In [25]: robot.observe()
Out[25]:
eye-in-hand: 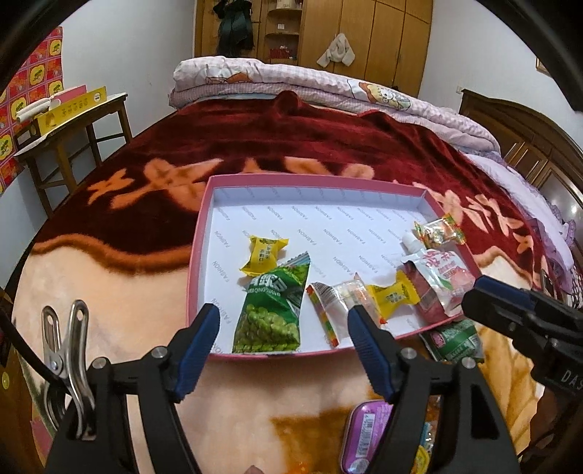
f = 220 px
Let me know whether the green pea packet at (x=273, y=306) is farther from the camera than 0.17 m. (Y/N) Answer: N
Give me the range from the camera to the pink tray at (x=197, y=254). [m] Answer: around 0.16 m
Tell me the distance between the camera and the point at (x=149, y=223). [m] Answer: around 0.21 m
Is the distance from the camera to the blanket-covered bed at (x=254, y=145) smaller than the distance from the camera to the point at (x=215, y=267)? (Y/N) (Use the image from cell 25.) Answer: N
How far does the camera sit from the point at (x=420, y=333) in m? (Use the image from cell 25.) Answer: around 0.15 m
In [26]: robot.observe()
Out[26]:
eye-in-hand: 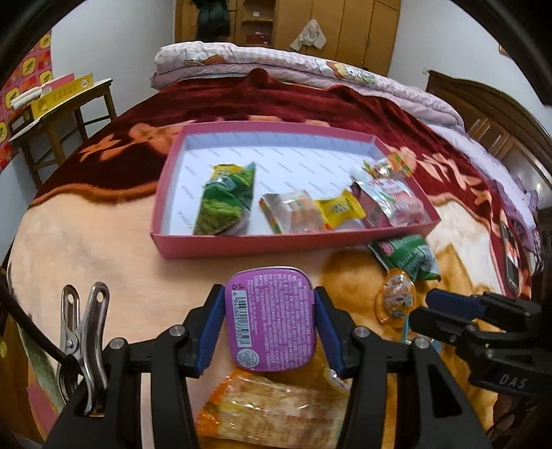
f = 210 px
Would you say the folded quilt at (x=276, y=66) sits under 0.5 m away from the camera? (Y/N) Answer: N
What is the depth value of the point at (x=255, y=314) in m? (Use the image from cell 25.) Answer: around 0.13 m
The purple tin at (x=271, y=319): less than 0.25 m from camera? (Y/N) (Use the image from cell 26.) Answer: Y
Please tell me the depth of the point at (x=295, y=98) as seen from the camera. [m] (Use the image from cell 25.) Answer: around 0.61 m
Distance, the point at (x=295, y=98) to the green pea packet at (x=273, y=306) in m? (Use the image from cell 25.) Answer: around 0.71 m
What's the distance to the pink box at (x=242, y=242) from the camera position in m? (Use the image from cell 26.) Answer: around 0.14 m
